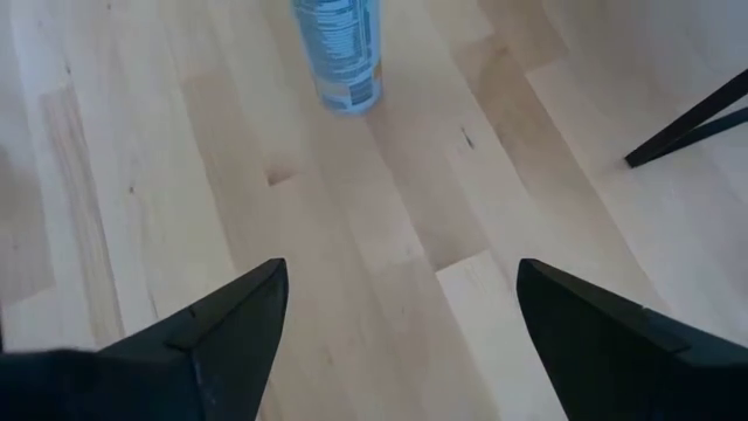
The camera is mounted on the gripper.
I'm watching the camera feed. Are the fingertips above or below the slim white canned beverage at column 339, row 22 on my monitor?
Below
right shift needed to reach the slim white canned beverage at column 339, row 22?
No
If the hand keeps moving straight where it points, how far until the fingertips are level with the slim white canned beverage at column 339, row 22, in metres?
0.156
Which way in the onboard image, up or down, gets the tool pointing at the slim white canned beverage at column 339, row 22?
up
